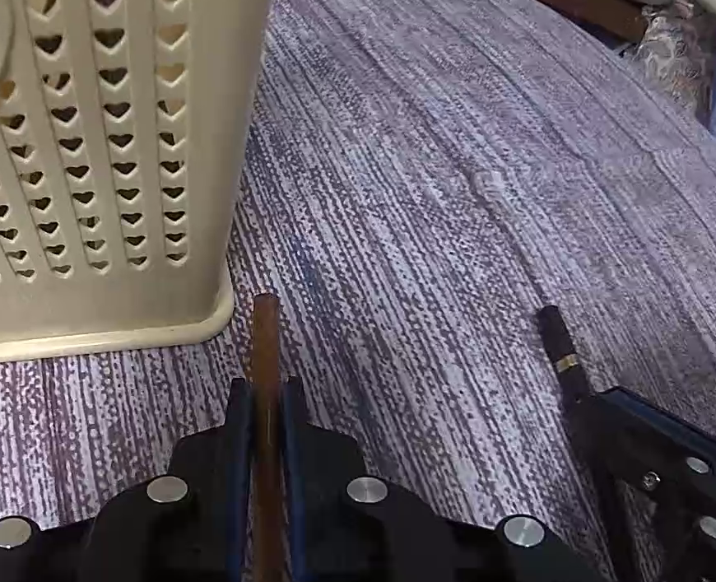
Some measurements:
How far is the spot at pixel x=675, y=298 from me, looking through this camera?
approx. 0.205 m
which is nearer, the spot at pixel x=481, y=196 or the spot at pixel x=627, y=159
the spot at pixel x=481, y=196
Compute the depth of the spot at pixel x=355, y=266 in camera coordinates.
approx. 0.167 m
Could you work out the distance between the spot at pixel x=592, y=375 and the spot at pixel x=536, y=402?
approx. 0.030 m
